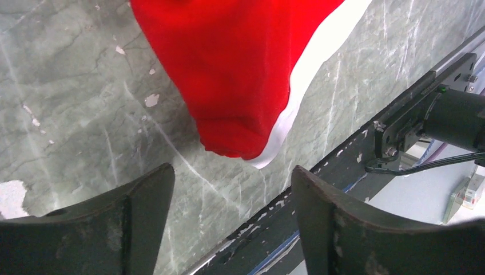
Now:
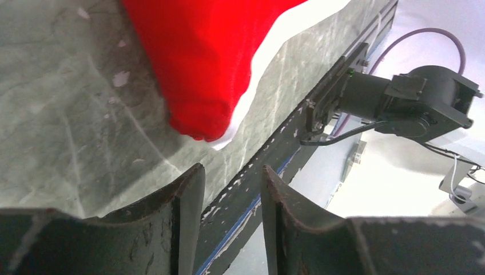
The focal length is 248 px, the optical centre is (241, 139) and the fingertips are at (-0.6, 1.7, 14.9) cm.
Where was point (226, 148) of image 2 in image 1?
[265, 168]
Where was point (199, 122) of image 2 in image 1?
[228, 140]
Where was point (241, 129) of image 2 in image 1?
[283, 149]
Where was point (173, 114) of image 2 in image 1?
[199, 131]
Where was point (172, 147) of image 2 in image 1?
[203, 162]
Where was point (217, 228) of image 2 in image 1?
[257, 247]
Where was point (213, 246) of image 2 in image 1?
[252, 264]
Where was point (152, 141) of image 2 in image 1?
[182, 154]
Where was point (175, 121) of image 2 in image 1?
[203, 138]
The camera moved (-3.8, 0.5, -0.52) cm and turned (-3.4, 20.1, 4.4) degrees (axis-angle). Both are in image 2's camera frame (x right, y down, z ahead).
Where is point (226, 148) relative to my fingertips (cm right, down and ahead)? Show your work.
In image 1: (265, 168)
Lens distortion: small
With the camera's turn undone = (265, 168) rotated by (3.4, -20.1, -4.4) degrees = (178, 155)
Shift in x = 178 − 226 = -48 px
Pixels from centre = 178 − 241 = -63 px
Depth = (focal length × move right − pixels from centre × move ahead) ÷ shift = (248 × (-3.8) − (-63) × (-0.52)) ÷ (-48) = (-942.4 − 32.76) ÷ (-48) = -975.16 ÷ (-48) = 20.3 cm
Right of the camera = (x − centre x) × depth ÷ focal length = (226 − 241) × 20.3 ÷ 248 = -1.2 cm
Down from the camera = (y − centre y) × depth ÷ focal length = (148 − 139) × 20.3 ÷ 248 = 0.7 cm
Offset = (right, down, depth) − fingertips = (-1.2, 0.7, 20.3) − (-0.6, 1.7, 14.9) = (-0.6, -1.0, 5.4) cm
Between the fingers? no
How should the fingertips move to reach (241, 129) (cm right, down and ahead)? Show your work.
In image 1: (283, 149)
Lens distortion: small
With the camera's turn undone = (283, 149) rotated by (3.4, -20.1, -4.4) degrees = (195, 134)
Shift in x = 195 − 241 = -46 px
Pixels from centre = 195 − 241 = -46 px
Depth = (focal length × move right − pixels from centre × move ahead) ÷ shift = (248 × (-3.8) − (-46) × (-0.52)) ÷ (-46) = (-942.4 − 23.92) ÷ (-46) = -966.32 ÷ (-46) = 21.0 cm
Right of the camera = (x − centre x) × depth ÷ focal length = (241 − 241) × 21.0 ÷ 248 = 0.0 cm
Down from the camera = (y − centre y) × depth ÷ focal length = (129 − 139) × 21.0 ÷ 248 = -0.8 cm
Offset = (right, down, depth) − fingertips = (0.0, -0.8, 21.0) − (-0.6, 1.7, 14.9) = (0.6, -2.5, 6.1) cm
Between the fingers? no
